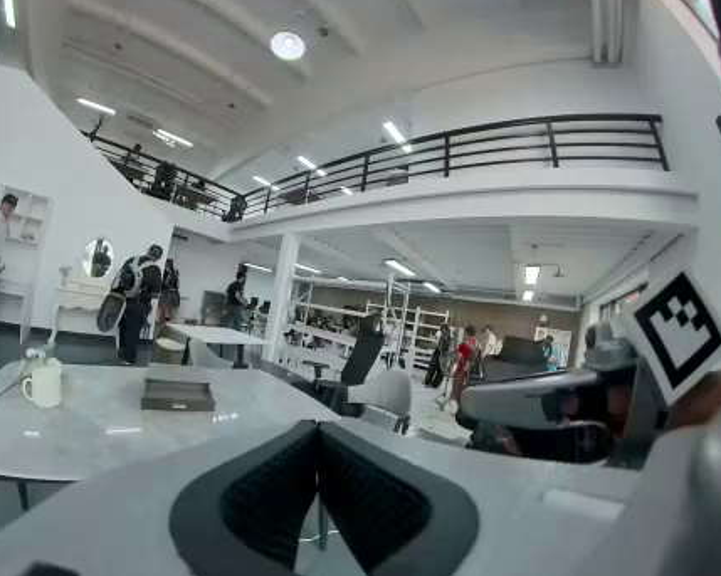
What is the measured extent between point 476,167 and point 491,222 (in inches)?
31.10

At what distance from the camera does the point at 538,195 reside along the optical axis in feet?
8.06

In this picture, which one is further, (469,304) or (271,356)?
(469,304)

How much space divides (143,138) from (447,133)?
781.1cm

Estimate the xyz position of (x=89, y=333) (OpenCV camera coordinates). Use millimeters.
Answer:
(-3901, 648, 2416)

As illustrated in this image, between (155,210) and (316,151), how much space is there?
4.30 metres

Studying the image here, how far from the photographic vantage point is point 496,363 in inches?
65.10

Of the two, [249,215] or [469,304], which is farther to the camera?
[469,304]

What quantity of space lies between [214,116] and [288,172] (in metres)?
2.63

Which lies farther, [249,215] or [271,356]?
[249,215]

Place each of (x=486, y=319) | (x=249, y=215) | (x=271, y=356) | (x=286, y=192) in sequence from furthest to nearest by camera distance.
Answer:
1. (x=486, y=319)
2. (x=249, y=215)
3. (x=286, y=192)
4. (x=271, y=356)

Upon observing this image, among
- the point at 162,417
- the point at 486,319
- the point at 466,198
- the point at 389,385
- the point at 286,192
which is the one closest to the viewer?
the point at 162,417

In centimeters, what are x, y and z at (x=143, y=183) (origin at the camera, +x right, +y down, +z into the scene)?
(-460.2, -237.0, 409.4)

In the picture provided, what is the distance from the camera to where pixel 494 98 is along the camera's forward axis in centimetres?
311.8

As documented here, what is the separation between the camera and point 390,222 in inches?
134.71

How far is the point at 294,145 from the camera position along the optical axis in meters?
5.85

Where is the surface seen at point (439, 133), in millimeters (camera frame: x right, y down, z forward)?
(1189, -2209, 3366)

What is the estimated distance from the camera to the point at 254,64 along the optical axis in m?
4.41

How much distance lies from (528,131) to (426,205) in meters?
1.69

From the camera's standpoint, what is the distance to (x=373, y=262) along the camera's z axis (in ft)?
20.67

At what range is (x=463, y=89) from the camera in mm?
3440

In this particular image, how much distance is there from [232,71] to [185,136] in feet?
8.55

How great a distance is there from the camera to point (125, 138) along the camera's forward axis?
4.62m
